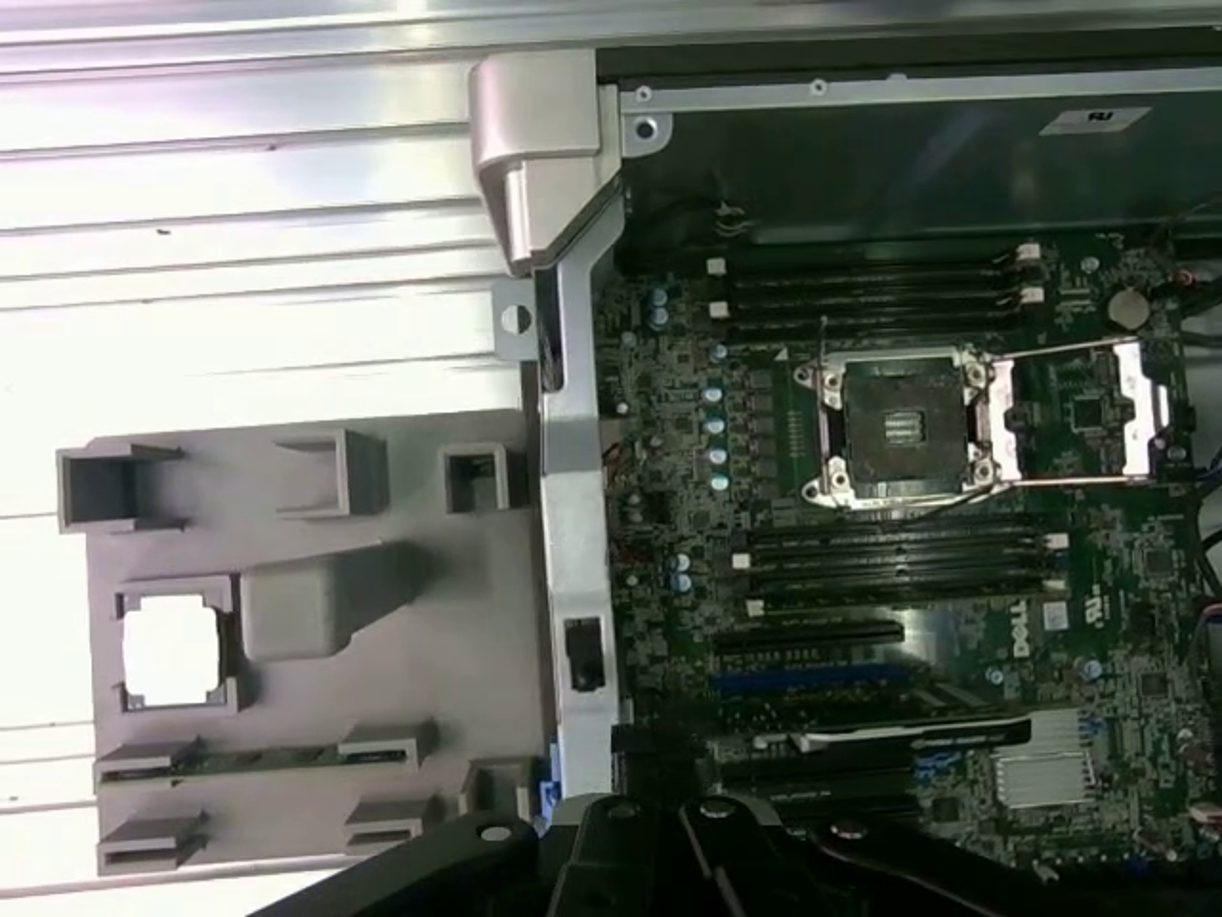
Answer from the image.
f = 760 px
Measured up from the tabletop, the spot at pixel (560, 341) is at 0.15 meters.
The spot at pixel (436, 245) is 0.00 meters above the tabletop.
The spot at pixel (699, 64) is 0.17 meters above the tabletop.
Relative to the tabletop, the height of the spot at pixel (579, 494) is 0.17 meters.
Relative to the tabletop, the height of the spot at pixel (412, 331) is 0.00 meters.
